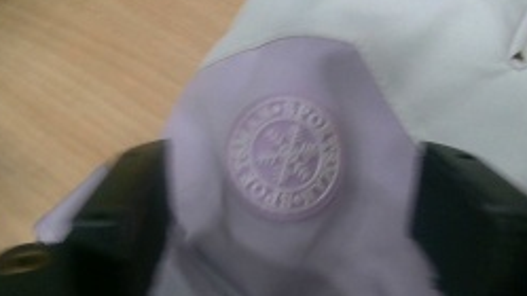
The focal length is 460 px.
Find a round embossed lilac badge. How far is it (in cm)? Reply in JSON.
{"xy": [282, 157], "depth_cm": 10.9}
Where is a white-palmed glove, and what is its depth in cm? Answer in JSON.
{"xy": [418, 34], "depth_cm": 11.7}
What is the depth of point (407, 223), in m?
0.097
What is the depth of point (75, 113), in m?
0.222
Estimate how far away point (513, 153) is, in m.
0.108
